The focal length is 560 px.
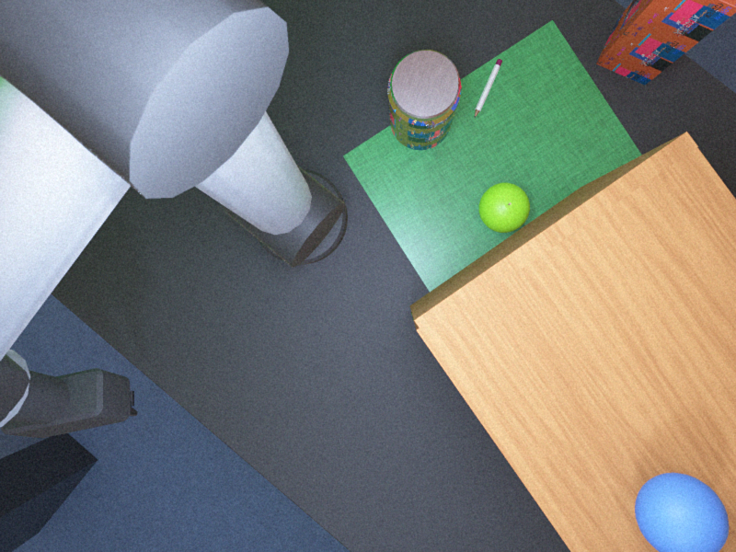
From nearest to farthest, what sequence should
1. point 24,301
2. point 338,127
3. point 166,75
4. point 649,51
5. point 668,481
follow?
1. point 166,75
2. point 24,301
3. point 668,481
4. point 649,51
5. point 338,127

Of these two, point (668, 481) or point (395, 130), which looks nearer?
point (668, 481)

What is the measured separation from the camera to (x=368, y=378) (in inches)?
31.14

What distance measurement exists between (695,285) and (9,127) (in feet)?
1.677

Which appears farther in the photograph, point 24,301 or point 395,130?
point 395,130

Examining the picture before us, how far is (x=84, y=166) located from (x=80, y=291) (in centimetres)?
63.4

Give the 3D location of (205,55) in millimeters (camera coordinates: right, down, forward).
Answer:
(-62, -84, 212)

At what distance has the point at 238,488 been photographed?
170.4cm

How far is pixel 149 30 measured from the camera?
0.200 m

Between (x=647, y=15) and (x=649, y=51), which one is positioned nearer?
(x=647, y=15)

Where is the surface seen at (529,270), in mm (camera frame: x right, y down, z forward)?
(144, -5, 495)

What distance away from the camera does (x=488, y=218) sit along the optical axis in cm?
73.6

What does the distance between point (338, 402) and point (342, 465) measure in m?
0.089

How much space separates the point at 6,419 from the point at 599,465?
1.730ft

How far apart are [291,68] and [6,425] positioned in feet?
1.876

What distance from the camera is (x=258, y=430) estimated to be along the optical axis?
0.800m

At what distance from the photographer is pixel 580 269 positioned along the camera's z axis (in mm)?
492

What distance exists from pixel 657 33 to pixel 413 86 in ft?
0.962

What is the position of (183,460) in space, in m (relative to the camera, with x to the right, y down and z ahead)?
(-0.569, 0.569, 1.715)

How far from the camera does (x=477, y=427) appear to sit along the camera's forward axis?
2.563 feet

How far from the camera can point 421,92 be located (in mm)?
641

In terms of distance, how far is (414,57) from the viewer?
2.105ft

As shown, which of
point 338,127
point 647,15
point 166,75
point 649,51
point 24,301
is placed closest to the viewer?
point 166,75
